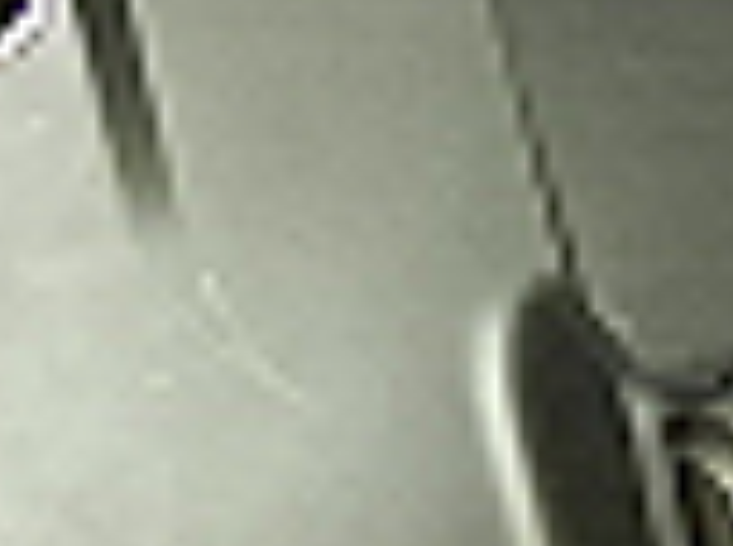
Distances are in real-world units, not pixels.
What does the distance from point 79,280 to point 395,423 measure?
10.7 centimetres

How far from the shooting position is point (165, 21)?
1.498ft

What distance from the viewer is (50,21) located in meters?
0.449

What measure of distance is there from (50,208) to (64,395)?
2.38 inches

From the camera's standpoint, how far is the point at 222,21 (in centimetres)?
46.0

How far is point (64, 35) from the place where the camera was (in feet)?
1.472

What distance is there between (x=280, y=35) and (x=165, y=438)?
144 mm

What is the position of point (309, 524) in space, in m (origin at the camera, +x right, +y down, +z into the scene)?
(-0.017, 0.079, 0.408)

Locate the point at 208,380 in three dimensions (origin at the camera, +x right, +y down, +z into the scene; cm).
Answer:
(-4.8, 3.4, 41.8)

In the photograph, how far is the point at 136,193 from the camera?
436mm

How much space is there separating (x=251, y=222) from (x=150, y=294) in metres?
0.040

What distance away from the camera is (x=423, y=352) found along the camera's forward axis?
1.406 ft

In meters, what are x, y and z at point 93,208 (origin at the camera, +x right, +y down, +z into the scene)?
(-0.083, -0.019, 0.433)

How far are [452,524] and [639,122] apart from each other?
7.48 inches

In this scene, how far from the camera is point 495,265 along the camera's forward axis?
0.441 metres

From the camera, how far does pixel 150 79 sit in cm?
44.9

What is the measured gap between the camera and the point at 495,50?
1.543ft
